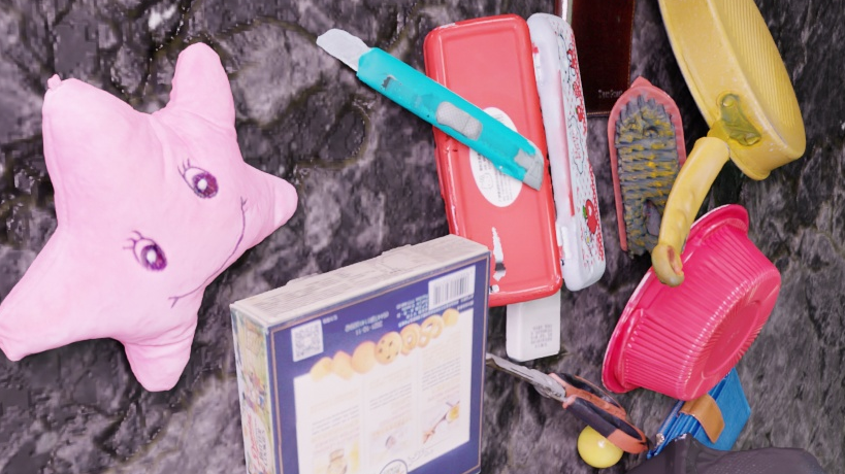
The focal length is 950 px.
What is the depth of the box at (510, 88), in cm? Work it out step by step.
Edges: (491, 15), (536, 299)
Real size ≈ 20.8 cm
Size in the image = sqrt((536 - 491)^2 + (299 - 15)^2) = 288 px
Depth = focal length * real size / size in the image = 950 * 20.8 / 288 = 68.6 cm
